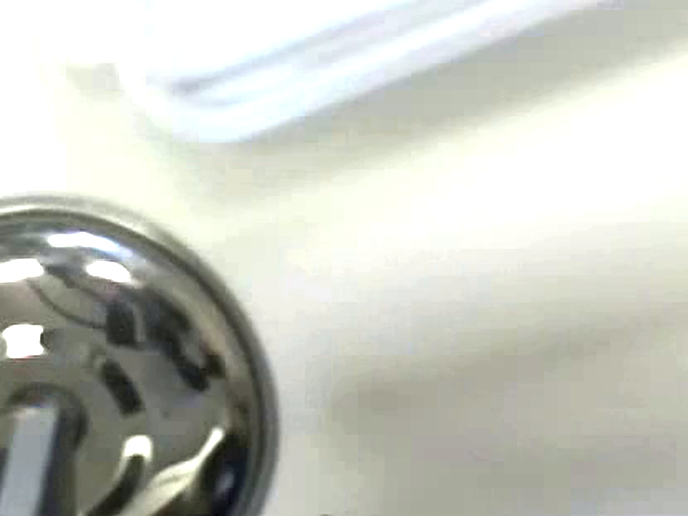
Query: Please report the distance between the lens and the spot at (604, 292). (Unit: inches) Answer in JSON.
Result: {"answer_in": 9.5}
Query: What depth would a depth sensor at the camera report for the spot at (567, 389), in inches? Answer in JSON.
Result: {"answer_in": 9.7}
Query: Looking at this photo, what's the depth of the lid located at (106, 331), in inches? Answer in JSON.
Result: {"answer_in": 9.6}
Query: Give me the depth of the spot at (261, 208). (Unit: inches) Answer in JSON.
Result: {"answer_in": 9.5}
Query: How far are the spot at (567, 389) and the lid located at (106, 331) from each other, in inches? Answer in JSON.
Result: {"answer_in": 3.6}
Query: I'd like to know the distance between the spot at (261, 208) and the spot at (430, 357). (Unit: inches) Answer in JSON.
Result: {"answer_in": 1.8}
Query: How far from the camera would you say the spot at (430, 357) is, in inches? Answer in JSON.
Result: {"answer_in": 9.7}
